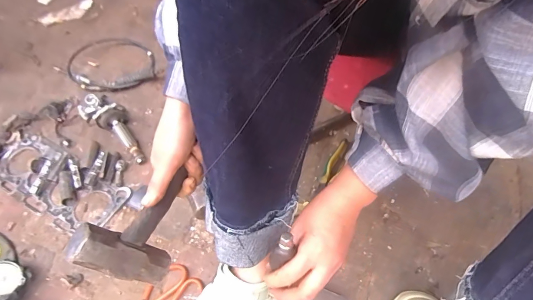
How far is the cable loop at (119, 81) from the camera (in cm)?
89.8
